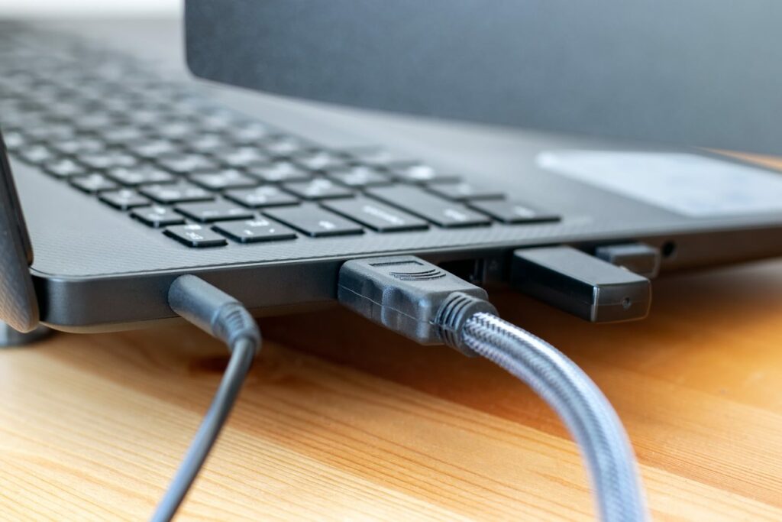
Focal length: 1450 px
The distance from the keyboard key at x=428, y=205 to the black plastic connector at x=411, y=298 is 0.073m.
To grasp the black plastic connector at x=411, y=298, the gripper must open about 0.017m.
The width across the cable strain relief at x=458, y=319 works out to 0.012m.
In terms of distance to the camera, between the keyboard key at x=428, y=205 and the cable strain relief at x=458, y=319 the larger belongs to the keyboard key.
